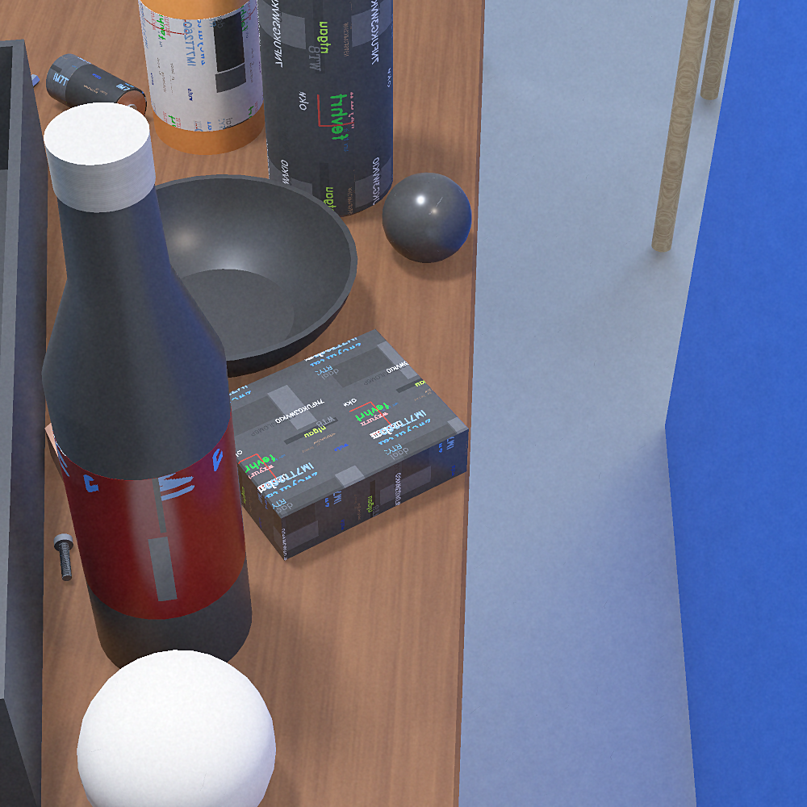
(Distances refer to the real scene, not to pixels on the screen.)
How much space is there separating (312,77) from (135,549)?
0.903 ft

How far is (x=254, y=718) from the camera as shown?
533 millimetres

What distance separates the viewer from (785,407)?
126.7cm

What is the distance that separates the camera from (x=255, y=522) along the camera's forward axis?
0.659 m

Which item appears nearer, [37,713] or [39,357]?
[37,713]

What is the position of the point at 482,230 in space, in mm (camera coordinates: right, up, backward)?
(112, 243, -2261)

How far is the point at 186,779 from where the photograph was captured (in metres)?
0.514

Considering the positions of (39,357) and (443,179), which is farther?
(443,179)

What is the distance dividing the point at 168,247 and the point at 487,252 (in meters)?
1.491

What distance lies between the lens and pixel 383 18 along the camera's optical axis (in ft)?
2.389

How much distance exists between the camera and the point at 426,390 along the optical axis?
0.675m

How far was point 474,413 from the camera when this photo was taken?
2.011 meters

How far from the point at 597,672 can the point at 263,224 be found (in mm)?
1081

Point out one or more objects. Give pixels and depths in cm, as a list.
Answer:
- battery (89, 85): 83.5 cm
- bottle (140, 407): 50.3 cm

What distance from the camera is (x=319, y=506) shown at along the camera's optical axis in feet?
2.086

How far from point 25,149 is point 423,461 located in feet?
0.784

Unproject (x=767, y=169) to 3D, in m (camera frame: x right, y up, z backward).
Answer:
(0.313, 0.201, -1.387)

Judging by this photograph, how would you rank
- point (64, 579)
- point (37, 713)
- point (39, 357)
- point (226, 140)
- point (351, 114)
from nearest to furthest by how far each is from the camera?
point (37, 713), point (64, 579), point (39, 357), point (351, 114), point (226, 140)
